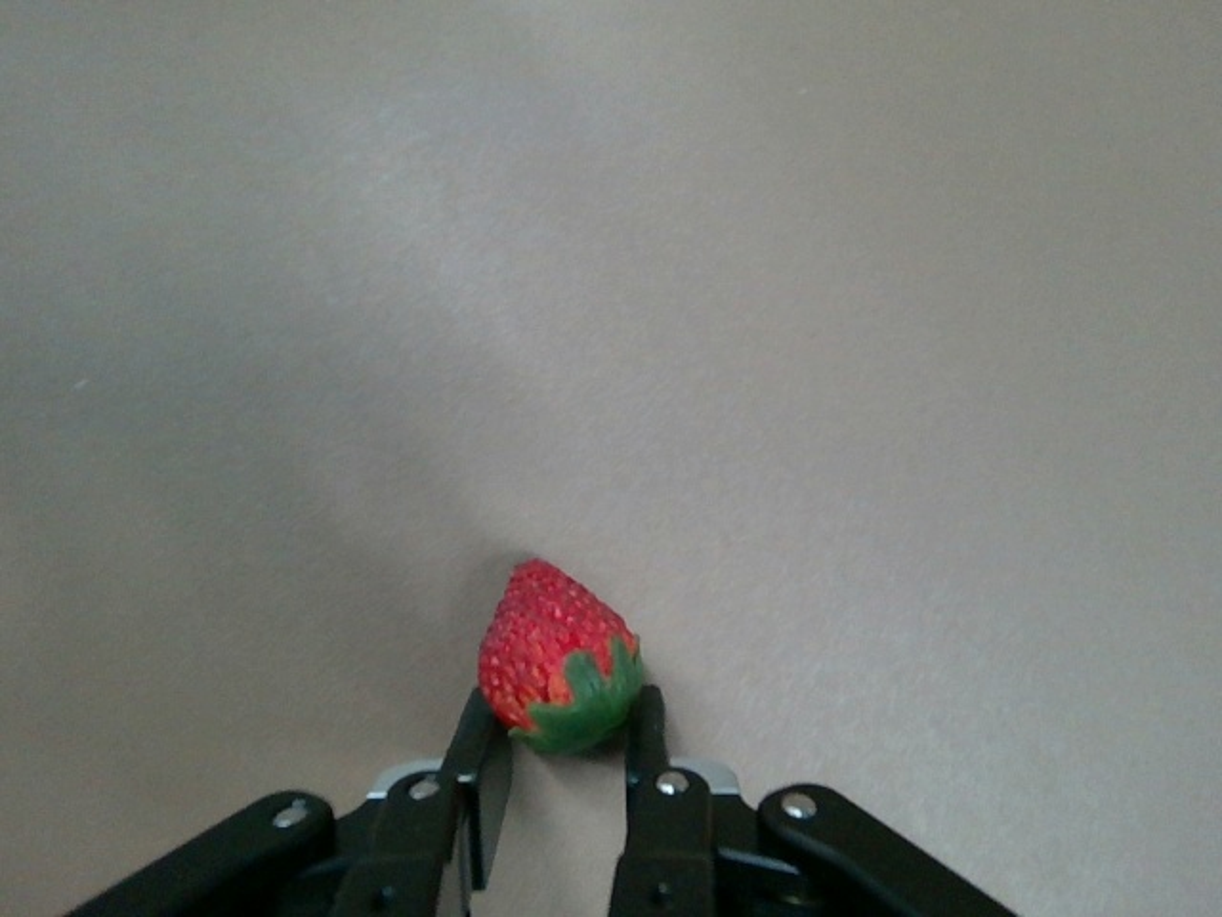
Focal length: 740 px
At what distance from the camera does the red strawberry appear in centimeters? Estimated at 13.4 centimetres.
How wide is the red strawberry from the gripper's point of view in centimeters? Around 3.0 centimetres, I'd say.
